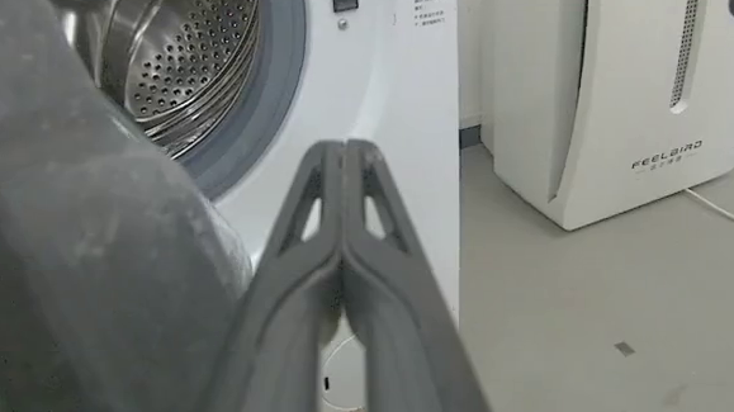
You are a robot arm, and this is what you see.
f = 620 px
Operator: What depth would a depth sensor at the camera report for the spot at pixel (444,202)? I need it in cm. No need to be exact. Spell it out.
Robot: Sixty-one centimetres.
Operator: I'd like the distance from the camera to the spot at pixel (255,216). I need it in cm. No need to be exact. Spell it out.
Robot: Fifty-five centimetres.
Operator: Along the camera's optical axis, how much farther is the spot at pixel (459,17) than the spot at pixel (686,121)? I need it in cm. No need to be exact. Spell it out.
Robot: Fifteen centimetres.
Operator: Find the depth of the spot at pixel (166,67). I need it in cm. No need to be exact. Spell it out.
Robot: Eighty-one centimetres.
